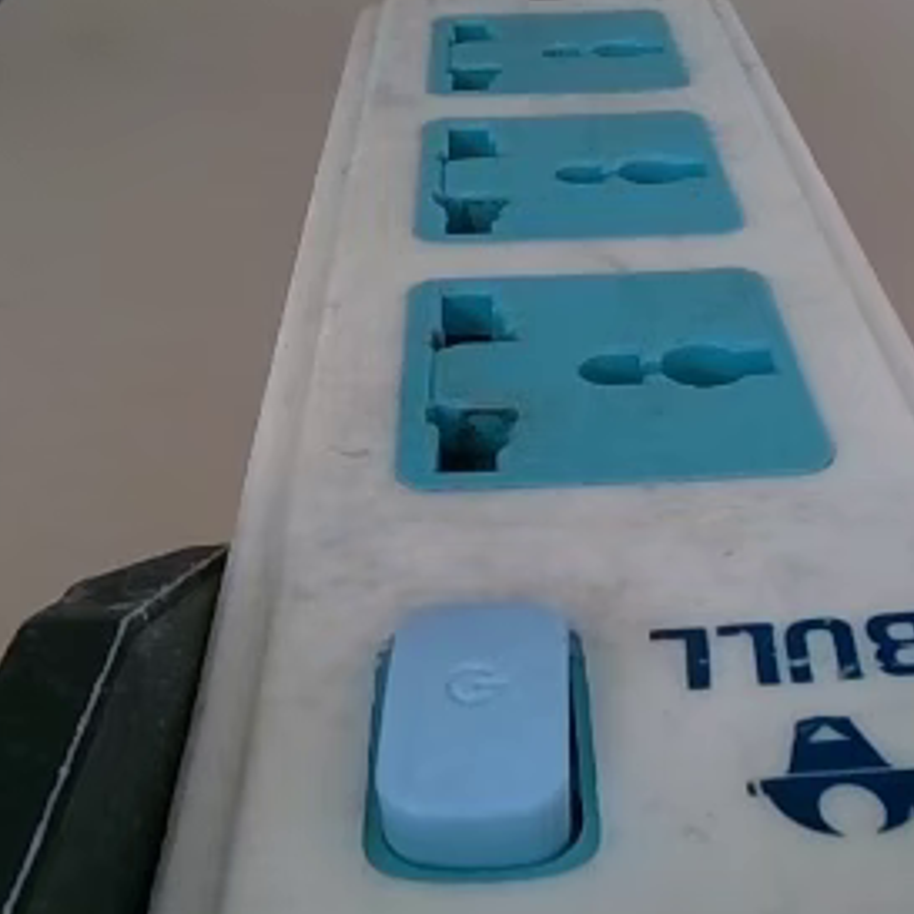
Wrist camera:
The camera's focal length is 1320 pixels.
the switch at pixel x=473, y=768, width about 0.010 meters
